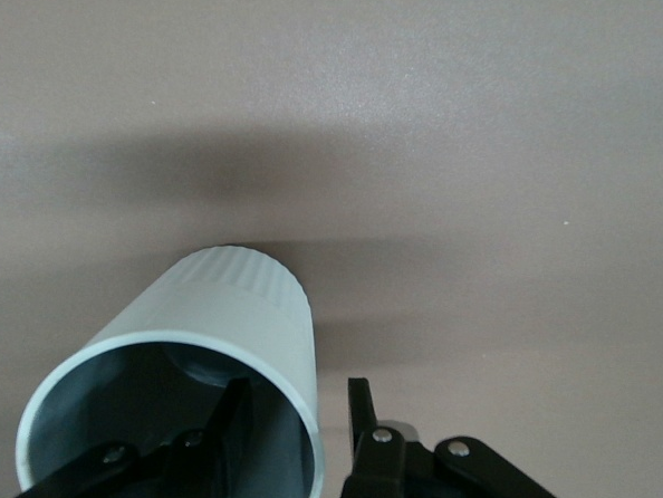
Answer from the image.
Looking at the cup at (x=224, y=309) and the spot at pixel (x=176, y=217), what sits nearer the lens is the cup at (x=224, y=309).
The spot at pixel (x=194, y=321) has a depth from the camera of 12.7 cm.
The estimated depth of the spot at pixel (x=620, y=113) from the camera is 18.7 cm.
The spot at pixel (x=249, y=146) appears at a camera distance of 18.6 cm.
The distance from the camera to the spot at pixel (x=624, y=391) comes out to 22.5 cm.
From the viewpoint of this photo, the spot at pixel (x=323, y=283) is 20.4 cm away.
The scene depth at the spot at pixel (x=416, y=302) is 20.8 cm.
